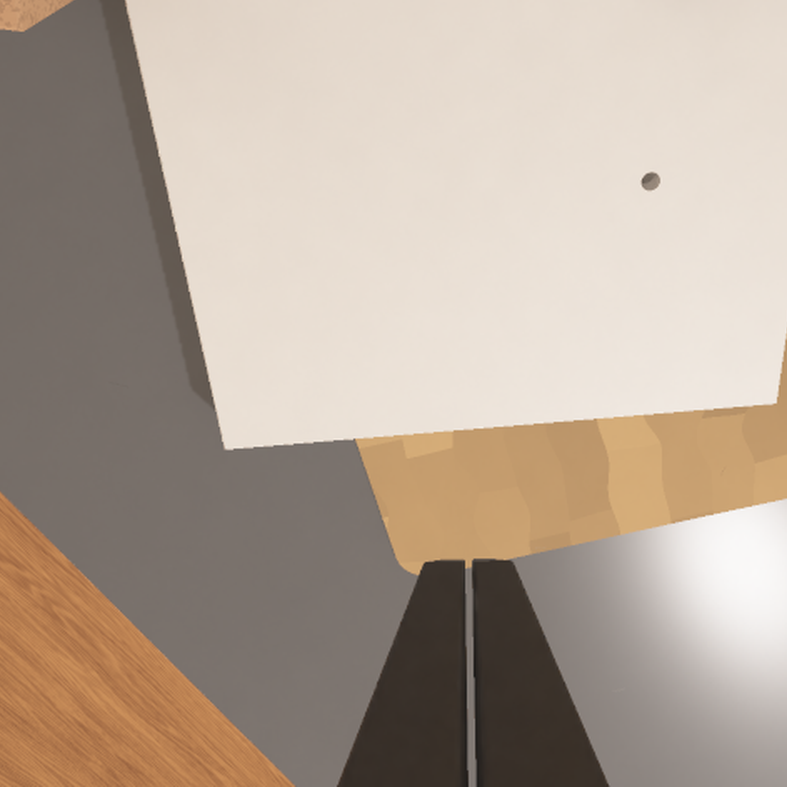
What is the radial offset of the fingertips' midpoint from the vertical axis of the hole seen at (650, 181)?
6 cm
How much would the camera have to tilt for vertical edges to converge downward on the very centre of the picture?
32°
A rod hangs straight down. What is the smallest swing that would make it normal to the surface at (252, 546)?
0°
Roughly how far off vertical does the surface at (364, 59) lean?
90°
